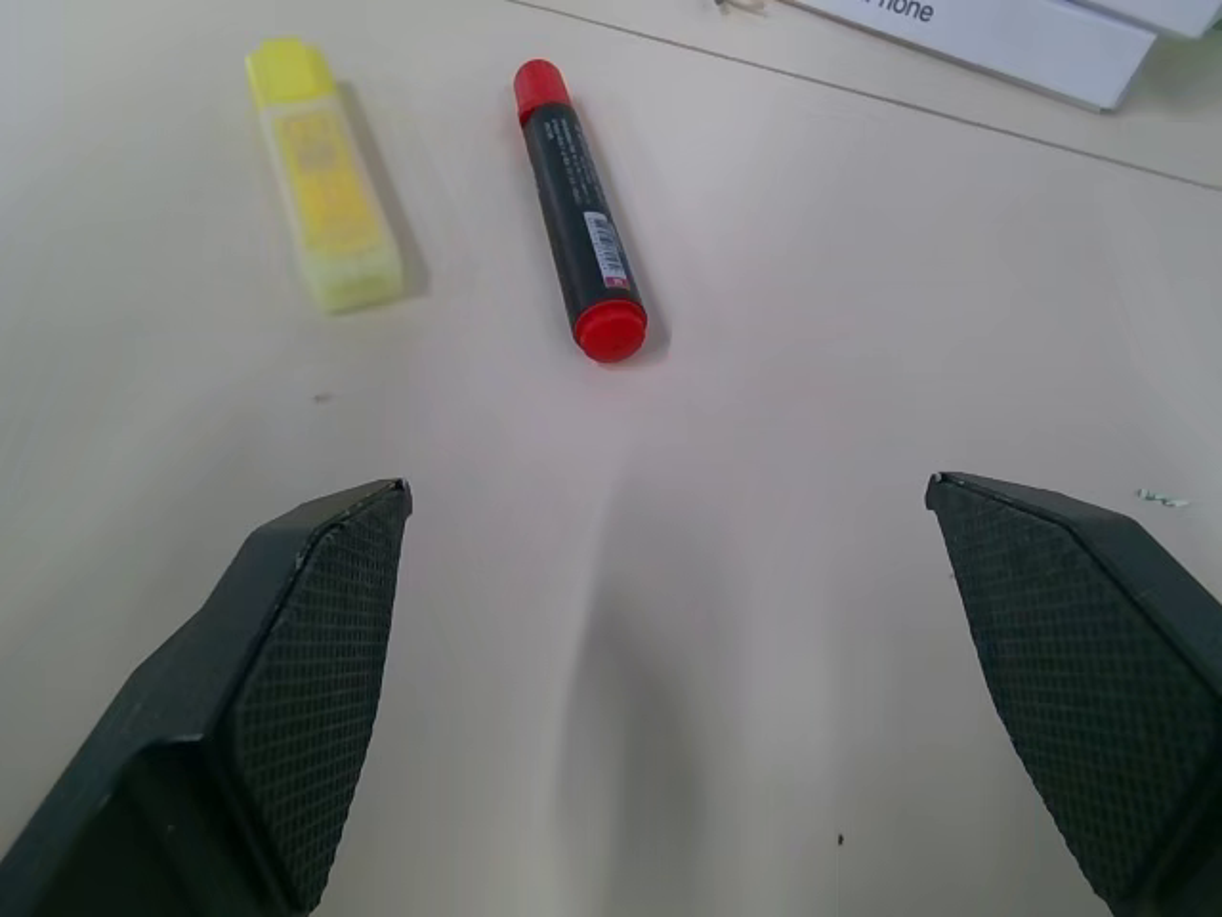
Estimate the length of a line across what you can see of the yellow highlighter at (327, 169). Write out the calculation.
Real size ≈ 2.4 cm
Edges: (279, 184), (362, 160)
Size in pixels = √((362 − 279)² + (184 − 160)²) = 86 px
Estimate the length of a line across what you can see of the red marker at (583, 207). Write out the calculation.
Real size ≈ 1.8 cm
Edges: (544, 220), (606, 201)
Size in pixels = √((606 − 544)² + (220 − 201)²) = 65 px
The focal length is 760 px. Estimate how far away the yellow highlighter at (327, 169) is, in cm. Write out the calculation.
Distance = focal length × real size / size in pixels = 760 × 2.4 / 86 = 21.2 cm
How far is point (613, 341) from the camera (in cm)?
18.4
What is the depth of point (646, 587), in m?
0.16
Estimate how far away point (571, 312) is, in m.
0.19
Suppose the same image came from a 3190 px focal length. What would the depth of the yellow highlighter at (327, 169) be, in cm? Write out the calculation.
Distance = focal length × real size / size in pixels = 3190 × 2.4 / 86 = 89.0 cm
